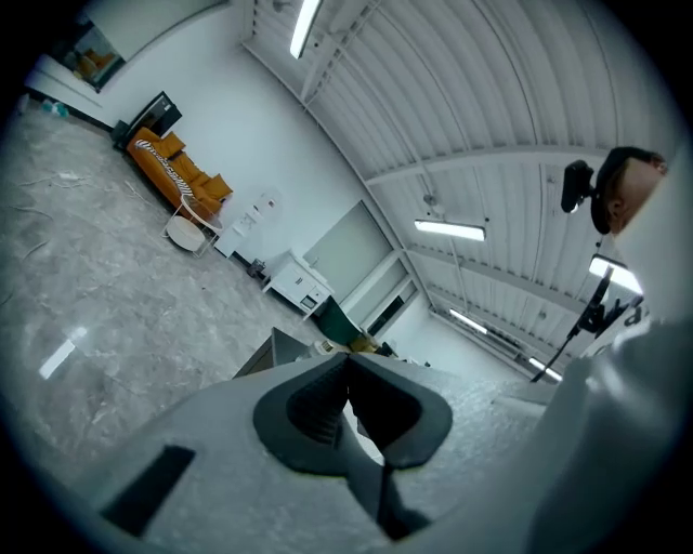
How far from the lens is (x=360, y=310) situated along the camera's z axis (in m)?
4.38

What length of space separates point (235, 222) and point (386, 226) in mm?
3102

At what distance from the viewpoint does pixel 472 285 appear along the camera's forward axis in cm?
304.3

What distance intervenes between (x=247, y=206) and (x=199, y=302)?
1900 mm

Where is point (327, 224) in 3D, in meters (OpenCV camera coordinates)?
(-0.374, -0.948, 3.100)

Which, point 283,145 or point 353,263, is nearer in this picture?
point 283,145

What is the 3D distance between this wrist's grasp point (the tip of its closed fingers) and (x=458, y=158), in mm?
2071

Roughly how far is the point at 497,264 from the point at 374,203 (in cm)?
267.2

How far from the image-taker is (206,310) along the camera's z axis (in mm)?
1144

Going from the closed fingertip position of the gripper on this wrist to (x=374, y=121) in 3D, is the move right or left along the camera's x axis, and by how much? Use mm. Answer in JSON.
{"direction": "right", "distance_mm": 382}

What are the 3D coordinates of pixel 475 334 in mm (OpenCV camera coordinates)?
(3900, 1877, 4011)

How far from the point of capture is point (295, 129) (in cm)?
225.0

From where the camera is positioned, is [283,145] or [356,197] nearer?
[283,145]

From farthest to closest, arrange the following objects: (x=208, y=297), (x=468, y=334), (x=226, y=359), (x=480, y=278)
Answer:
1. (x=468, y=334)
2. (x=480, y=278)
3. (x=208, y=297)
4. (x=226, y=359)

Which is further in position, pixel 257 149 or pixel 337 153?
pixel 337 153

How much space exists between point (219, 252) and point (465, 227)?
3510 millimetres

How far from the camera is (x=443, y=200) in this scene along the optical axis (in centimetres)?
212.4

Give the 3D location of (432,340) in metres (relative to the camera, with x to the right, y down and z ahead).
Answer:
(2.937, 2.312, 4.989)

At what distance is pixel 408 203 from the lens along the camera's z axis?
282.4 centimetres

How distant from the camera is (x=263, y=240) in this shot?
266.3 centimetres

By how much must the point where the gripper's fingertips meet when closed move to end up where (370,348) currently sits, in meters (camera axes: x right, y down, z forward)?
(0.532, 1.653, 3.331)

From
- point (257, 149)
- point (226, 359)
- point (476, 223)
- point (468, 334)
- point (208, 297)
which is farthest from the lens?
point (468, 334)

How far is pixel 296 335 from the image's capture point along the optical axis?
2.21 meters

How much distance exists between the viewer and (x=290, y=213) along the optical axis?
272.8cm

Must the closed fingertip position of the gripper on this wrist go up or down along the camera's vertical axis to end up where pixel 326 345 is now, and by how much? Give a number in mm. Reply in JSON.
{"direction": "down", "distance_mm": 126}

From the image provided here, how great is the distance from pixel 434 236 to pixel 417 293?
2504 mm

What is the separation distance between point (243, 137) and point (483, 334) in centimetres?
722.8
